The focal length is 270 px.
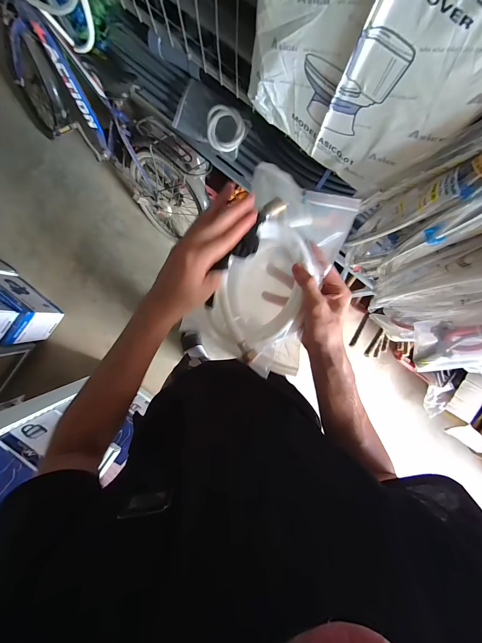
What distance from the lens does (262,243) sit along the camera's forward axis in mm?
383

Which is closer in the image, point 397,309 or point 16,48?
point 397,309

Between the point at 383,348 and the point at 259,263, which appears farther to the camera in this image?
the point at 383,348

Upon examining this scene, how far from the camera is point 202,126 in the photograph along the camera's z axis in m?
1.012

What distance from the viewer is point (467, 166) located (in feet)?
1.222

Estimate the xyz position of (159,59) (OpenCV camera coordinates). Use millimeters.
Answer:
(-290, -935, 959)

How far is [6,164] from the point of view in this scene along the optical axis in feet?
4.878

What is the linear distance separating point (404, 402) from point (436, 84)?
159.9cm

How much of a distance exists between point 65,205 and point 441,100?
5.911 feet

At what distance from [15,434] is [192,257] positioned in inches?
35.56

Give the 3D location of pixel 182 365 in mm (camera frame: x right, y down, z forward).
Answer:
(-153, 116, 704)

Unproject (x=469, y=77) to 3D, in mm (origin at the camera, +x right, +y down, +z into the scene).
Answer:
(261, -280, 308)

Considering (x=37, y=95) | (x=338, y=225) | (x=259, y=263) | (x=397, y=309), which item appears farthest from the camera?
(x=37, y=95)

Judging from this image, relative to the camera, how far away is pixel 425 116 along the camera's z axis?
370 millimetres

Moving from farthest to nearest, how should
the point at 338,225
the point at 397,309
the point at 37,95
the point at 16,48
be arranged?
1. the point at 37,95
2. the point at 16,48
3. the point at 397,309
4. the point at 338,225

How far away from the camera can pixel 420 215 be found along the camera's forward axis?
1.479 feet

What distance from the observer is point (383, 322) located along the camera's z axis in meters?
0.869

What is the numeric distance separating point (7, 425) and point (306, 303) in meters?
0.964

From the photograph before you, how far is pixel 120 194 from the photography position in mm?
1579

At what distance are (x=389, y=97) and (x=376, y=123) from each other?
0.144 ft

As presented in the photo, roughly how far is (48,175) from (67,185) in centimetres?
10.5

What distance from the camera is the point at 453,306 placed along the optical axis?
60.4 centimetres
